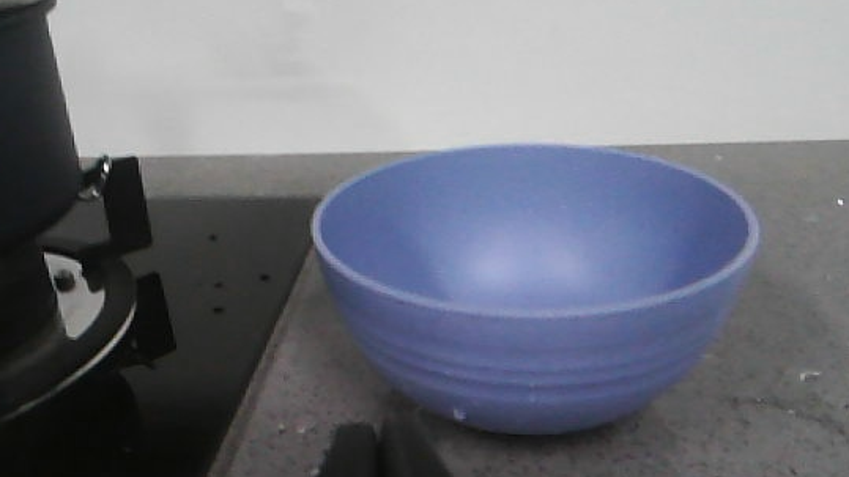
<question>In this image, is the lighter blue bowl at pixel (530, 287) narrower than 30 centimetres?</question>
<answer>yes</answer>
